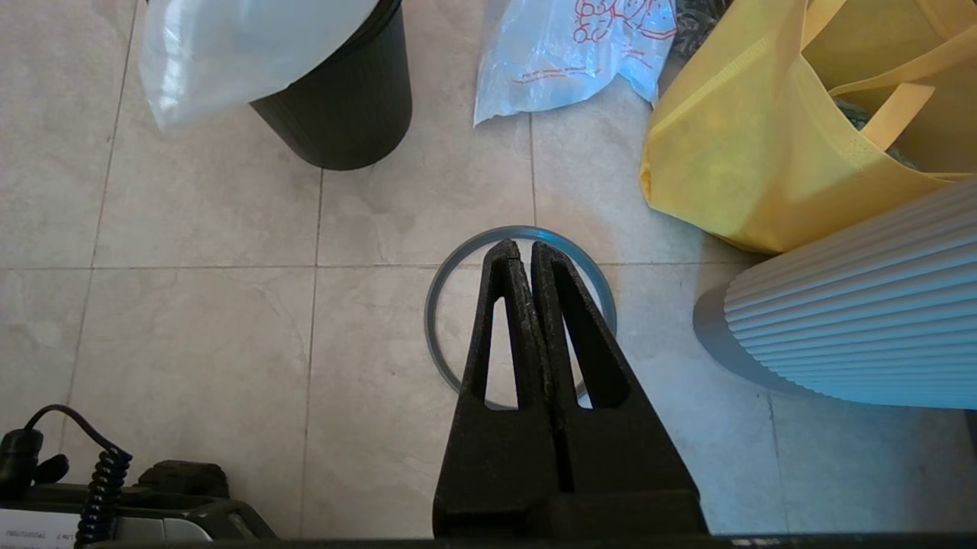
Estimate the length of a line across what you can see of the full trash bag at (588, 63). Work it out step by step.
Physical size ~ 25.0 cm
Edge pixels: (481, 63), (665, 63)
Apparent size = 665 - 481 = 184 px
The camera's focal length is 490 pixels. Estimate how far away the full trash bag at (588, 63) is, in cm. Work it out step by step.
Depth = focal length * physical size / apparent size = 490 * 25.0 / 184 = 66.6 cm
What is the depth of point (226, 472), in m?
0.61
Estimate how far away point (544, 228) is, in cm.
69.0
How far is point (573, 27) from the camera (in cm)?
64.3
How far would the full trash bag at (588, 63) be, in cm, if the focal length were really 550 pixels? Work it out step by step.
Depth = focal length * physical size / apparent size = 550 * 25.0 / 184 = 74.7 cm
